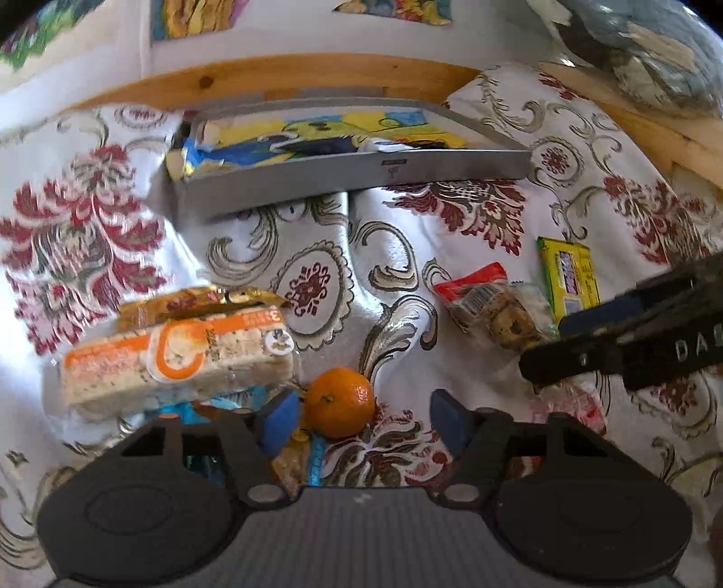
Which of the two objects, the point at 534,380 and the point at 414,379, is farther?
the point at 414,379

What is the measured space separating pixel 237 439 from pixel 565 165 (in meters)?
0.435

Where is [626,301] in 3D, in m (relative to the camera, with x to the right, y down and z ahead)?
(0.146, -0.007, 0.146)

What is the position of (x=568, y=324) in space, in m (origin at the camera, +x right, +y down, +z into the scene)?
(0.123, 0.006, 0.176)

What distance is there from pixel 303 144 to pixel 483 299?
0.860 feet

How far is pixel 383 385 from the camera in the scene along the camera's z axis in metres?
0.193

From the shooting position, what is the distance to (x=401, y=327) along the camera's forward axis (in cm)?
19.3

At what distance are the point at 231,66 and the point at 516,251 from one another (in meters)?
0.425

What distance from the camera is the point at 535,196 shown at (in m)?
0.300

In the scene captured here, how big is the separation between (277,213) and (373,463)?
0.684ft

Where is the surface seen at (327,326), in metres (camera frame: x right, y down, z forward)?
(-0.021, 0.007, 0.190)

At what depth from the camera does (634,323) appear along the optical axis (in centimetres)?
9.7

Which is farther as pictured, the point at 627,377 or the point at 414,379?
the point at 414,379

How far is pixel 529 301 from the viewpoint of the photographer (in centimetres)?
22.4

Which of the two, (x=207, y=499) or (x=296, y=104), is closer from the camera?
(x=207, y=499)

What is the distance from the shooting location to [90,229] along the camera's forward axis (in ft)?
0.596

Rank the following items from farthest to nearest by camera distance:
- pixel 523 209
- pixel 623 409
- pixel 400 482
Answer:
pixel 523 209 > pixel 623 409 > pixel 400 482

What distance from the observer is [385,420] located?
18.3 cm

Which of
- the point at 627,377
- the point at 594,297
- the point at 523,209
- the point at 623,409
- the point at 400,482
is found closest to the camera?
the point at 627,377

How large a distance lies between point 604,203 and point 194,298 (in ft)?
1.297

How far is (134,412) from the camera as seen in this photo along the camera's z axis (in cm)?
14.4

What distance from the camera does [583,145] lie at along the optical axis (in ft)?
1.013

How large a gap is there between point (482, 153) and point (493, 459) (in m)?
0.303
